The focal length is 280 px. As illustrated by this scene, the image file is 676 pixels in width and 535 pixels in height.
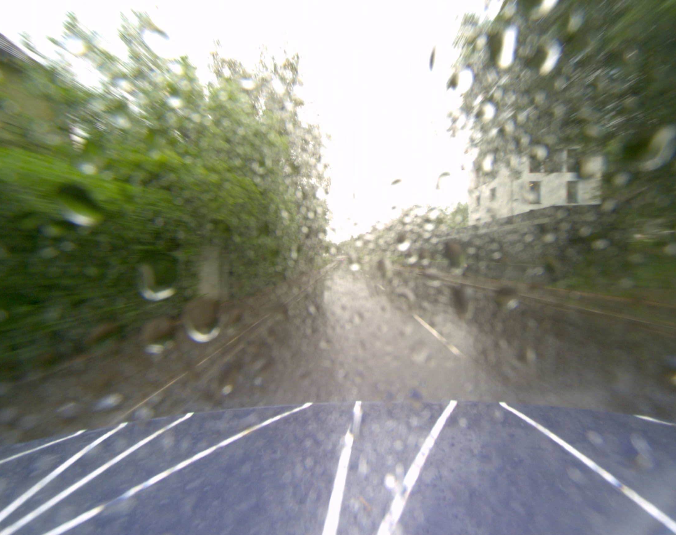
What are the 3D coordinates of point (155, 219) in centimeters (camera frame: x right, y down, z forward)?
(-351, -94, 575)

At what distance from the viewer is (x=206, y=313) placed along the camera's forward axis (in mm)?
8355

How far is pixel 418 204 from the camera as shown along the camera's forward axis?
153 ft

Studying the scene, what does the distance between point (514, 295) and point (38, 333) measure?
1122cm

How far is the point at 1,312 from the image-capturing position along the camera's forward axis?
359 centimetres

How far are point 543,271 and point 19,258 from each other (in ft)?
43.1

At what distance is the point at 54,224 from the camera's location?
3.80 metres

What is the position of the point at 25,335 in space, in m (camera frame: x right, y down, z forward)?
(-3.79, 0.82, 3.77)

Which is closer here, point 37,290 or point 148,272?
point 37,290

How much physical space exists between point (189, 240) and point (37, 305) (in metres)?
3.37

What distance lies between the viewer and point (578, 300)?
804 centimetres

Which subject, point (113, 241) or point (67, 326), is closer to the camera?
point (67, 326)

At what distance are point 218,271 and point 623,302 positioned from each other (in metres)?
11.7

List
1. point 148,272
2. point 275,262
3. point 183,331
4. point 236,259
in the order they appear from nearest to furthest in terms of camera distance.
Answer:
point 148,272 → point 183,331 → point 236,259 → point 275,262

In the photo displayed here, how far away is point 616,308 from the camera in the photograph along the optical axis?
23.7 ft

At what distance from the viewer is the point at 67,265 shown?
4.21 m

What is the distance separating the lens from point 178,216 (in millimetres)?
6509

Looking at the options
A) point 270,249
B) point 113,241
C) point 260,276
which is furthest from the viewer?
point 270,249

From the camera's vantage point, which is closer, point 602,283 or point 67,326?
point 67,326

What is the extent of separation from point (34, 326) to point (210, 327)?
3054 mm

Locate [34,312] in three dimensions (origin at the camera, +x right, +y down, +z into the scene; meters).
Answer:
(-3.80, 0.56, 3.89)

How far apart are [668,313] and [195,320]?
1122cm

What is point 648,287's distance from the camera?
21.1ft
